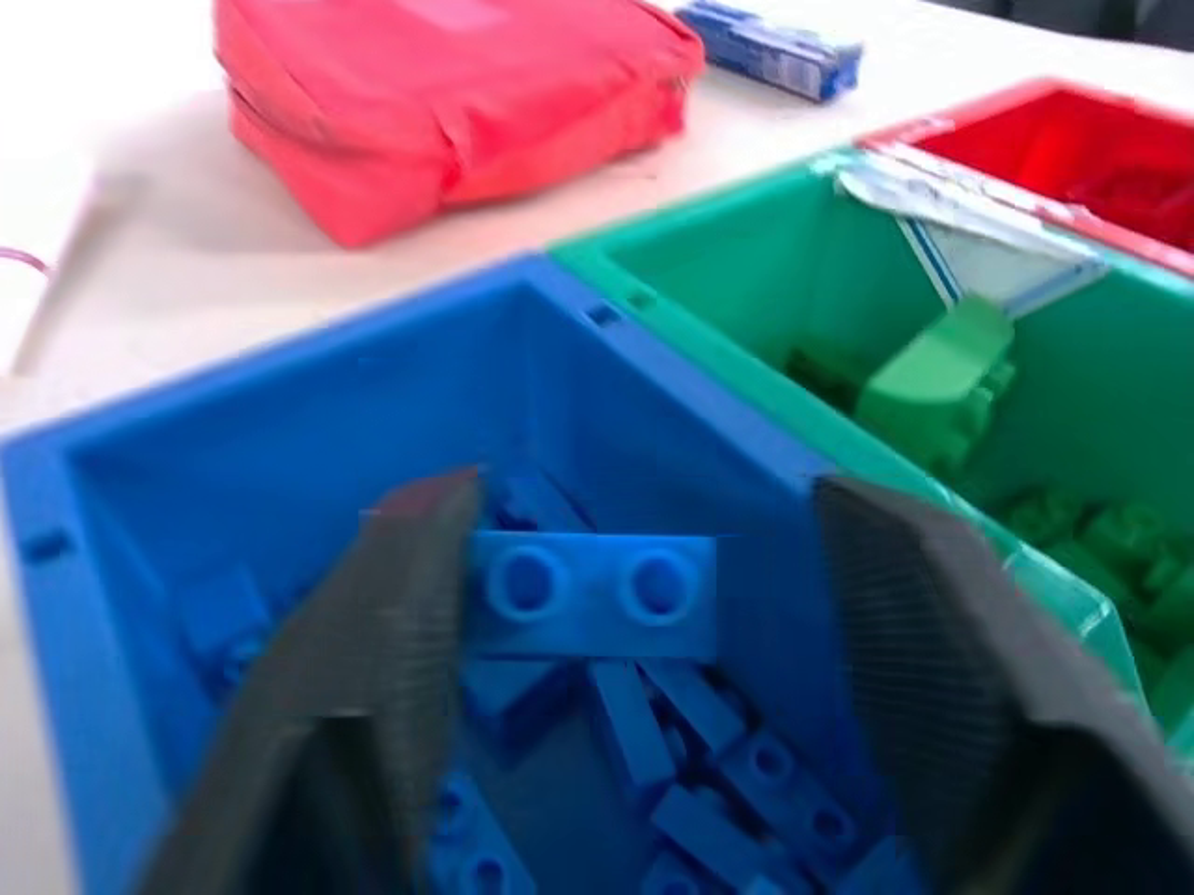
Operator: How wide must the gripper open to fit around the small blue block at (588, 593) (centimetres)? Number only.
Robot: 1.6
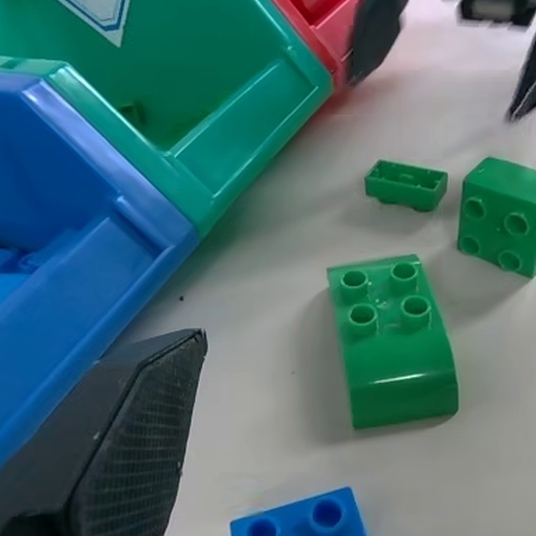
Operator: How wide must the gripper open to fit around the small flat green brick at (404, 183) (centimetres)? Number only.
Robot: 1.8
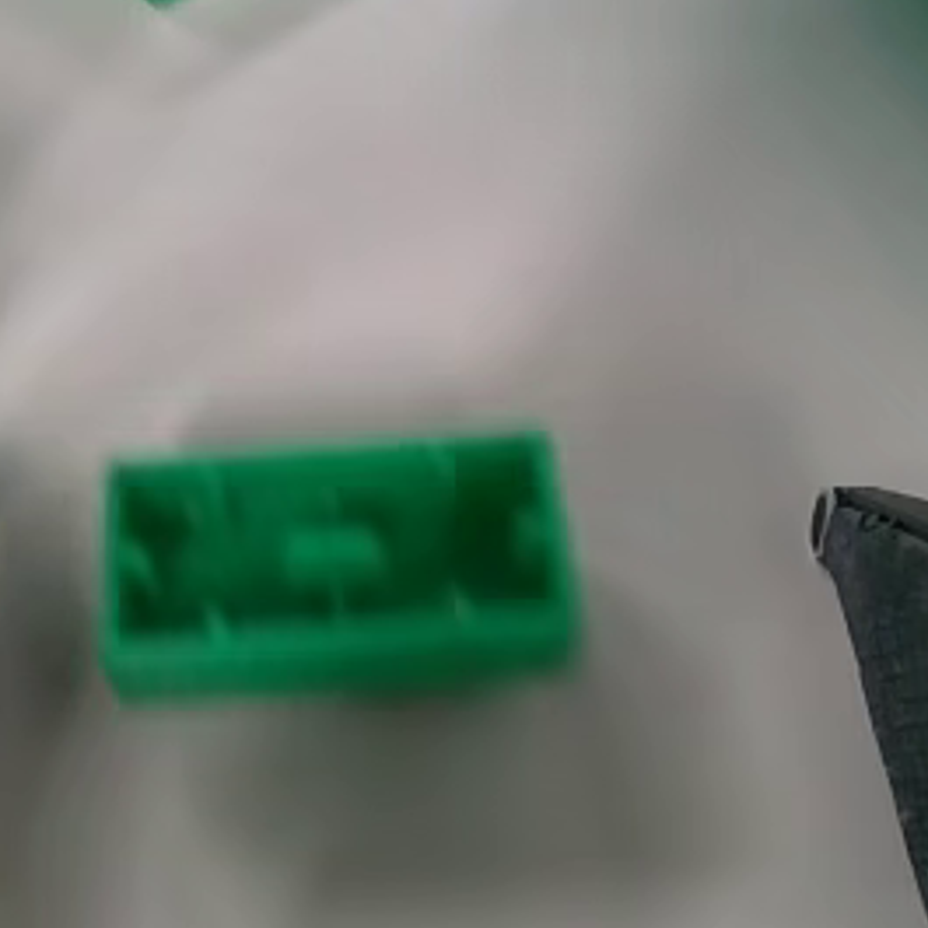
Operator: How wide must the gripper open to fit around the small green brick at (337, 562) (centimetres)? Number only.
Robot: 1.8
